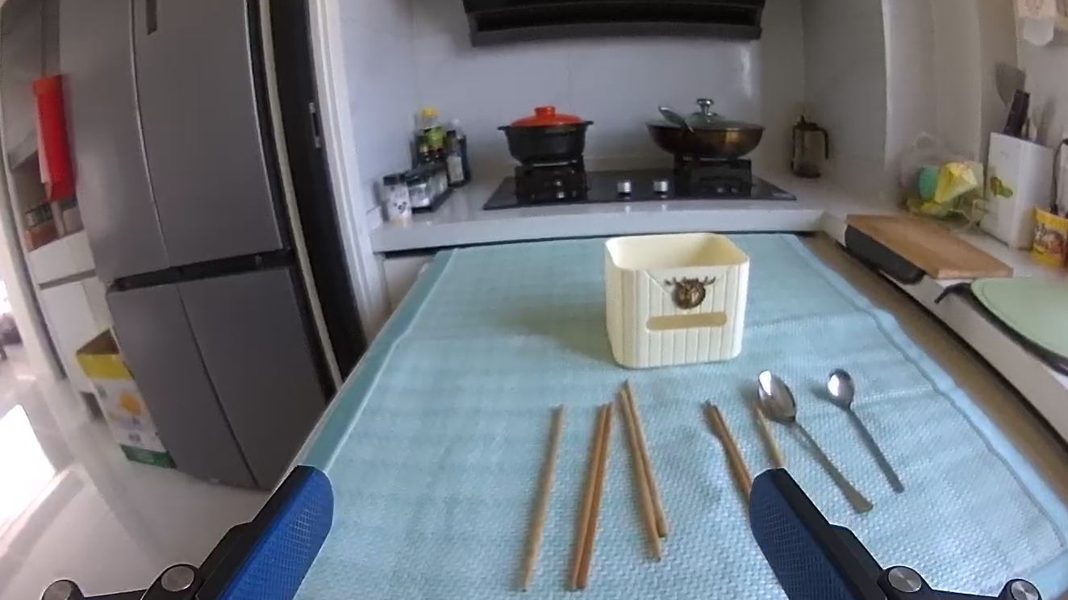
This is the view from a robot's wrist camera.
What's the minimum gripper opening that fits around the red-lidded pot at pixel column 548, row 136, in cm?
=> The real width of the red-lidded pot at pixel column 548, row 136 is roughly 20.5 centimetres.
what depth is the red-lidded pot at pixel column 548, row 136 at
(Unit: cm)
=> The picture puts the red-lidded pot at pixel column 548, row 136 at a depth of 118.3 centimetres.
Of the cream utensil holder at pixel column 678, row 289 and the grey fridge at pixel column 181, row 194, which lies nearer to the camera?
=> Looking at the cream utensil holder at pixel column 678, row 289 and the grey fridge at pixel column 181, row 194, the camera sits closer to the cream utensil holder.
